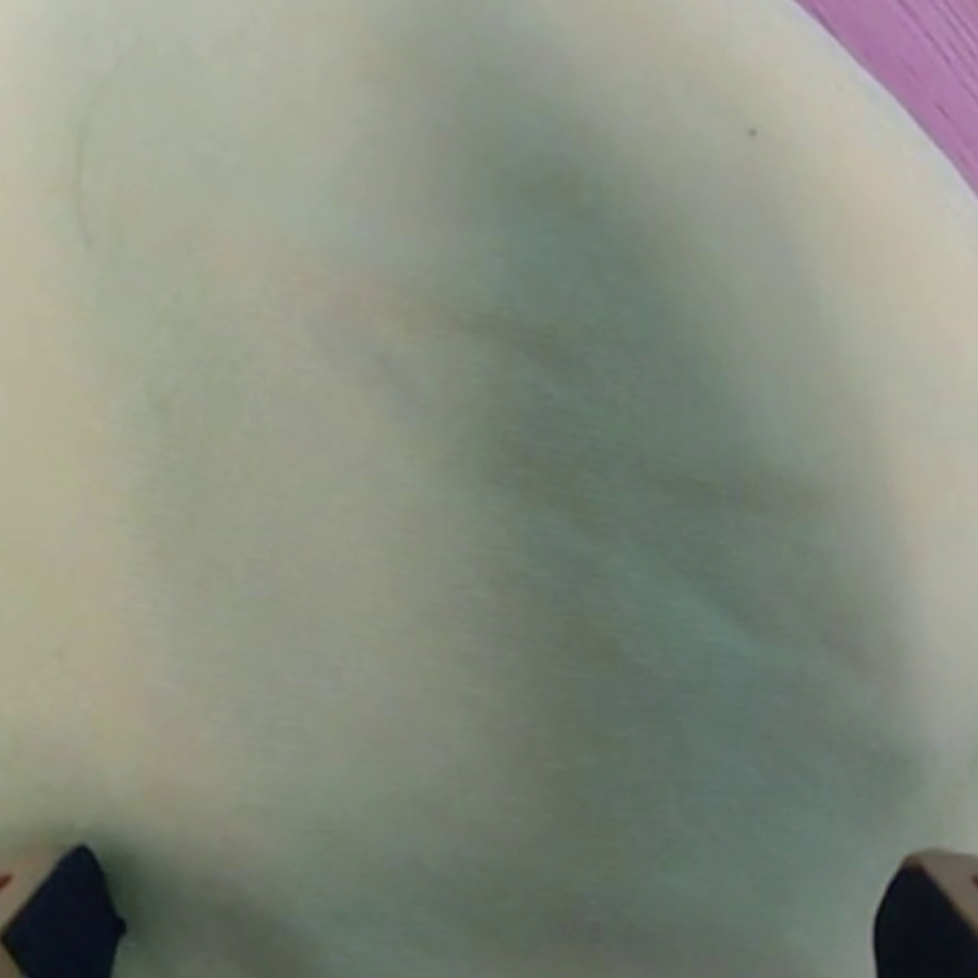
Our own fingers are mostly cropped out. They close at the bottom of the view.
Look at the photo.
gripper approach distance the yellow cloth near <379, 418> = 4.4cm.
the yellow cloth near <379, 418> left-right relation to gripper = Left.
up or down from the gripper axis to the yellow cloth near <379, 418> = Up.
